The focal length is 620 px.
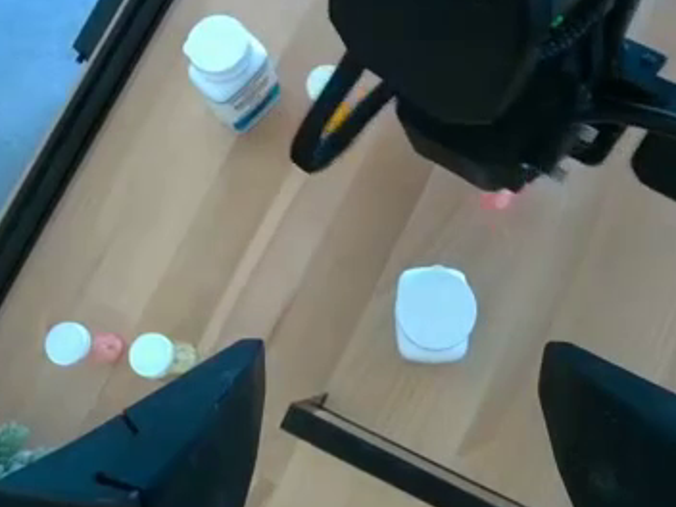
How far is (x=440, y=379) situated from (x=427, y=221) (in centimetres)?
10.0

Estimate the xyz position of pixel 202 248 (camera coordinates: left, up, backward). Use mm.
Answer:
(99, 3, -457)

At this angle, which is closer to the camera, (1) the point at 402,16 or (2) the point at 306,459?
(1) the point at 402,16

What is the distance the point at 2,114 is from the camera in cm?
141.0

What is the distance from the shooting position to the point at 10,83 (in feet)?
4.673

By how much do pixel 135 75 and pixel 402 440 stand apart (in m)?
0.340

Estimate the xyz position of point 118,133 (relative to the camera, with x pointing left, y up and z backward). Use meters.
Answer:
(0.169, 0.092, -0.481)

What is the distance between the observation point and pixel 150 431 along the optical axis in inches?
2.82

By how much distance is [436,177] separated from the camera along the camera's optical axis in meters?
0.406

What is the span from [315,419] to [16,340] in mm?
306

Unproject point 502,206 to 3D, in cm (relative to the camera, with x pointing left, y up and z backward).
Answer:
(-10.6, 3.0, -39.9)

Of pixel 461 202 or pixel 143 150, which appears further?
pixel 143 150

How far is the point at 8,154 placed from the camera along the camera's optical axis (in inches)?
54.53

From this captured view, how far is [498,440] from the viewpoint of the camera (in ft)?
1.215

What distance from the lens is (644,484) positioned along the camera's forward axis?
73 millimetres

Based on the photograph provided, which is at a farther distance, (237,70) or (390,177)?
(390,177)

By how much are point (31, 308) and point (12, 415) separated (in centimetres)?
7.8

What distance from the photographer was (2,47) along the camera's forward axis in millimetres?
1446

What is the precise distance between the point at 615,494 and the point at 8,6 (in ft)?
5.633

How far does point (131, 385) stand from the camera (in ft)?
1.451

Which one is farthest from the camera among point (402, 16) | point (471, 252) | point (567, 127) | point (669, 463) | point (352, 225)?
point (352, 225)

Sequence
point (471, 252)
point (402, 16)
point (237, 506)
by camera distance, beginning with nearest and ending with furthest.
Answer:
point (237, 506), point (402, 16), point (471, 252)

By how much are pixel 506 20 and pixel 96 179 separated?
1.295 ft
